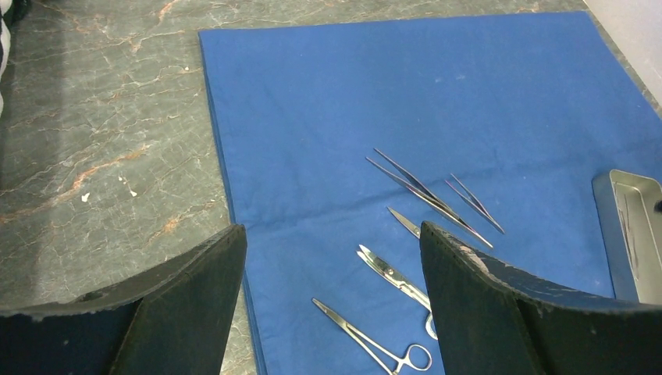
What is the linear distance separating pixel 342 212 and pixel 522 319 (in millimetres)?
335

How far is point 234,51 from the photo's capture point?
0.467m

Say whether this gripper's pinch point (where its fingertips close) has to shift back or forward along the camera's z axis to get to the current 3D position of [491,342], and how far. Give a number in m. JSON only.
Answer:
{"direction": "back", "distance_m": 0.069}

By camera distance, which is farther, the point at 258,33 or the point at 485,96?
the point at 485,96

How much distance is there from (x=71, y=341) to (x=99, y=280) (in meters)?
0.349

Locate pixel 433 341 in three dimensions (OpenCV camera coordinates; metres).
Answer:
(0.105, 0.165, 0.363)

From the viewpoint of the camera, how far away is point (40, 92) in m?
0.398

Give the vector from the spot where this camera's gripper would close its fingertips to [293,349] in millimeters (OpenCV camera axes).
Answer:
(-41, 142, 185)

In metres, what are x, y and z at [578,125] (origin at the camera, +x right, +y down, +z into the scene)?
(0.388, -0.101, 0.536)

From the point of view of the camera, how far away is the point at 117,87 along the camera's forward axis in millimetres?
419

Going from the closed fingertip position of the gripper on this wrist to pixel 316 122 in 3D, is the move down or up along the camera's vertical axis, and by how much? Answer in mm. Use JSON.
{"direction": "up", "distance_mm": 106}

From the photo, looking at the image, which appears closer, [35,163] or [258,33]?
[35,163]

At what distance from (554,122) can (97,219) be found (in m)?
0.639

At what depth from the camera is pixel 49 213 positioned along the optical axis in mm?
347

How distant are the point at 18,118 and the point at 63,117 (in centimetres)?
4.4

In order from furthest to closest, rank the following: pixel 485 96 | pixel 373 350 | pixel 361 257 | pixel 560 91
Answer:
pixel 560 91, pixel 485 96, pixel 361 257, pixel 373 350

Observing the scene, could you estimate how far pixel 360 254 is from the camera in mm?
385

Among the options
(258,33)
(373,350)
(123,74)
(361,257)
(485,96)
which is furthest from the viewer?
(485,96)

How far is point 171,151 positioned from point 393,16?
41.6cm

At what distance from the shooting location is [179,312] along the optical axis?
0.274 feet

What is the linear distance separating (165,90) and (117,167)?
11.8 cm

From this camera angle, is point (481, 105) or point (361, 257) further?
point (481, 105)

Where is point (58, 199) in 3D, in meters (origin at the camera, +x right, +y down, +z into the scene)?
(-0.295, 0.012, 0.354)

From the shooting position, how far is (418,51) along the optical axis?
53.5 cm

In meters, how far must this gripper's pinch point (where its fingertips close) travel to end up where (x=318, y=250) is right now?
0.235

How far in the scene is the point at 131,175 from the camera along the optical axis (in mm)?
379

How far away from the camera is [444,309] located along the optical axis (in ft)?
0.375
